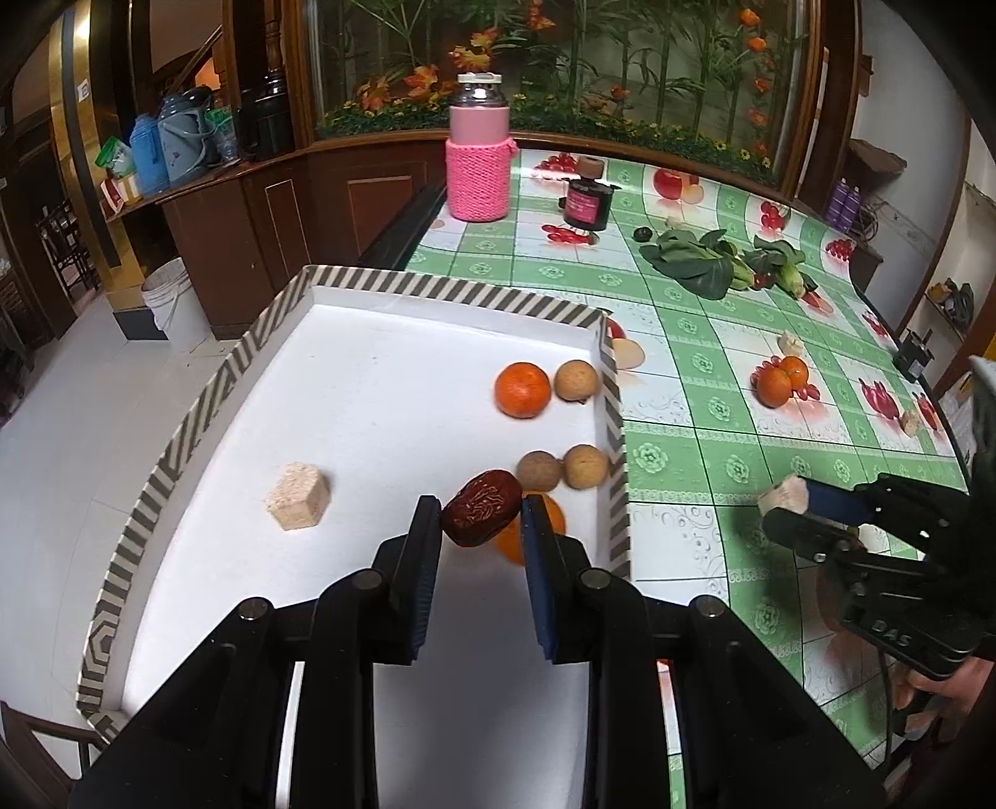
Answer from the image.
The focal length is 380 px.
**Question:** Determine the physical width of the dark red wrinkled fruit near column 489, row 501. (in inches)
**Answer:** 0.7 inches wide.

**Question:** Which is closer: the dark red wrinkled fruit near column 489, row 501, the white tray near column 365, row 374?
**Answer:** The closer one is the dark red wrinkled fruit.

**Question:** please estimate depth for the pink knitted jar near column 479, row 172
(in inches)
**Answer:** Its depth is about 14.9 inches.

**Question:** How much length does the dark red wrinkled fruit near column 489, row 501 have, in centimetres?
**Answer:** I'd guess 2.8 centimetres.

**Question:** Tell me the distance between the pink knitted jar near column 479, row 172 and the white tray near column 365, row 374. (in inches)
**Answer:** I'd say 11.5 inches.

